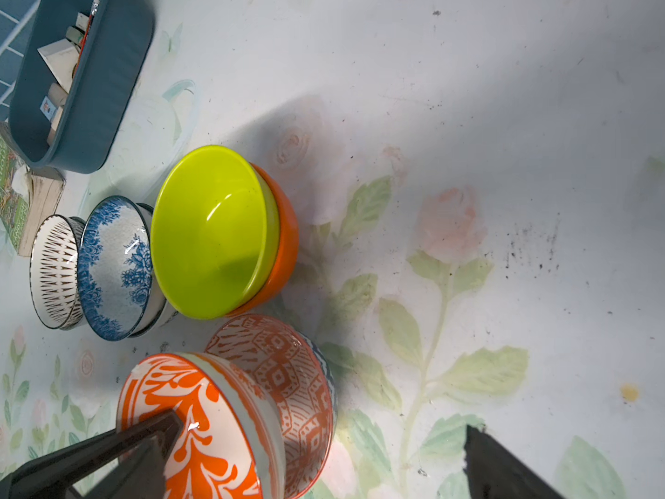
Is the orange bowl at column 289, row 237 less than 40 centimetres away from the gripper tips or not? yes
Is the pointing axis of your fingers within 5 centimetres of the orange-white patterned bowl at column 223, row 497? no
sideways + vertical offset from gripper axis to the lime-green bowl at column 214, row 225 7.8 centimetres to the left and 0.2 centimetres up should do it.
Along the direction of approach, how far does the orange-white patterned bowl at column 223, row 497 lie ahead of the tips? About 4.0 centimetres.
